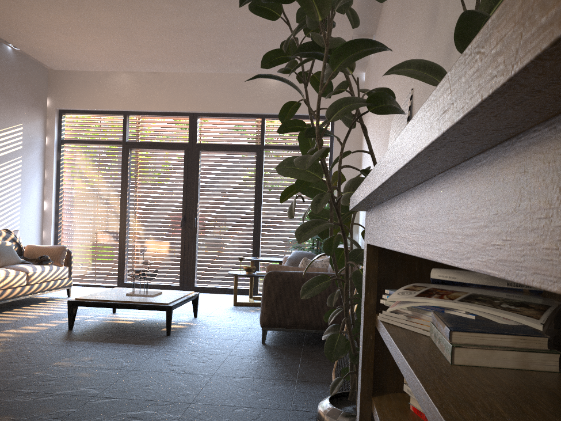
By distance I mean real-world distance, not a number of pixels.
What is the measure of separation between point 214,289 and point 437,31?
20.5 feet

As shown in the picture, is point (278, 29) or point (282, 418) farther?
point (278, 29)

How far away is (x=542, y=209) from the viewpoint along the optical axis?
0.28 metres

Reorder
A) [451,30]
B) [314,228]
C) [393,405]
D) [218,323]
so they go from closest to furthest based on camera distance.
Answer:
[393,405]
[314,228]
[451,30]
[218,323]

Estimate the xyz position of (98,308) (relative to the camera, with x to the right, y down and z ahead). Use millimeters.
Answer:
(-2267, 1220, 6304)

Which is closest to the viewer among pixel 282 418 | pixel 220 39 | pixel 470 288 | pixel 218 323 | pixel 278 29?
pixel 470 288

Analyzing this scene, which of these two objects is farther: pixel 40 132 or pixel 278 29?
pixel 40 132

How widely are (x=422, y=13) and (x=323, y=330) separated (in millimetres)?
2798

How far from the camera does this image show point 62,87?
8471mm

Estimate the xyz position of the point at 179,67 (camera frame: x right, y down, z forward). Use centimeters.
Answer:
(-150, -212, 770)

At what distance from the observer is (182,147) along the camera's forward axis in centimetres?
836

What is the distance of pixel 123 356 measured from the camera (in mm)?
4051

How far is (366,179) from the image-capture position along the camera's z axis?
95cm

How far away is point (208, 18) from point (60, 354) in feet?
12.9

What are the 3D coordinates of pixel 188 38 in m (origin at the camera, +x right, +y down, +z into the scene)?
(-1.16, -2.15, 6.54)

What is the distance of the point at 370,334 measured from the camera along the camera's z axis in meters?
1.38

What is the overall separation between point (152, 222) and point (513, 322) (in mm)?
7891

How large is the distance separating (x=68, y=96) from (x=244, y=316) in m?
4.93

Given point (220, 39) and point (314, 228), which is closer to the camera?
point (314, 228)

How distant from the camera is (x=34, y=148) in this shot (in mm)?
8133

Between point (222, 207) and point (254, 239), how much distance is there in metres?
0.75

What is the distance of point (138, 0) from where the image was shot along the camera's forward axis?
5.52m

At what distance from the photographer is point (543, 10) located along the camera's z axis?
186mm
